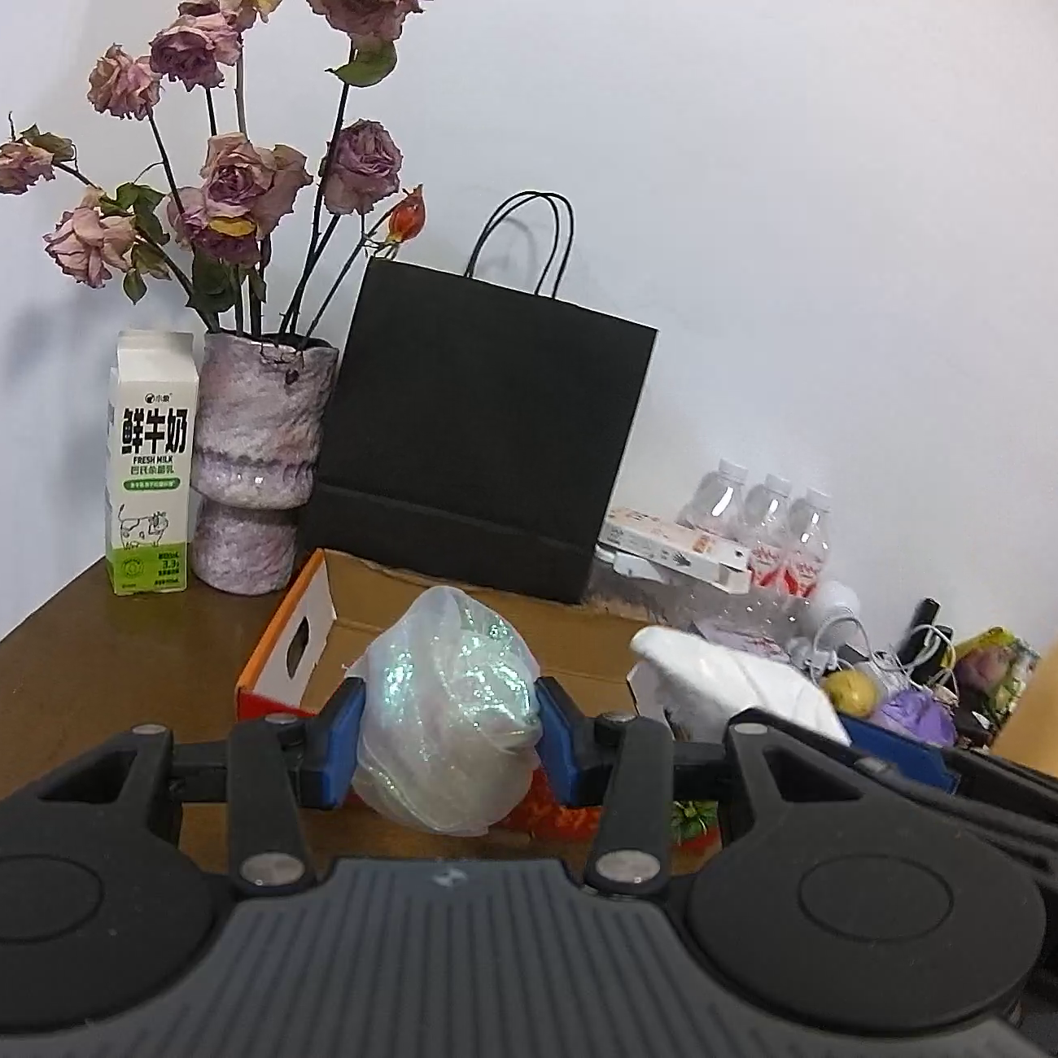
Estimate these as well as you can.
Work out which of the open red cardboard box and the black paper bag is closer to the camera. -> the open red cardboard box
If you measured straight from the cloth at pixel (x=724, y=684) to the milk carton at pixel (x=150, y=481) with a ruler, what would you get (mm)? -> 474 millimetres
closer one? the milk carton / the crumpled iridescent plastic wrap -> the crumpled iridescent plastic wrap
